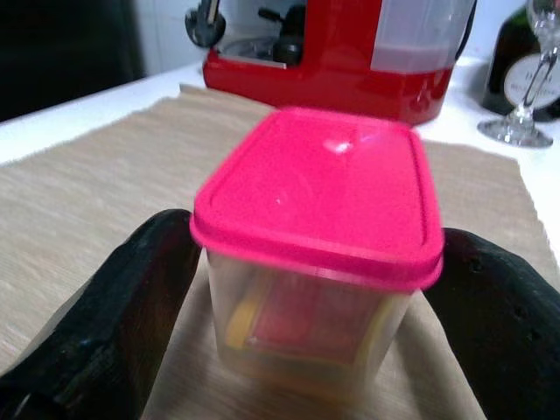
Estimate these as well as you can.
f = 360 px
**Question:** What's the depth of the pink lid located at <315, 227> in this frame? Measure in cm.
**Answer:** 7.9 centimeters

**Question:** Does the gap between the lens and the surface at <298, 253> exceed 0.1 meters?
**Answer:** no

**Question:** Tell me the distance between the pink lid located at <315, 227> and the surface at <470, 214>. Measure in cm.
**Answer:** 17.9 centimeters

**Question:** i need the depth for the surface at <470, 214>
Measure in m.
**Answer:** 0.219 meters

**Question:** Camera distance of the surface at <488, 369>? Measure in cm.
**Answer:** 7.3 centimeters

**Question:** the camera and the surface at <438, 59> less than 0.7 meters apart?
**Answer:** yes

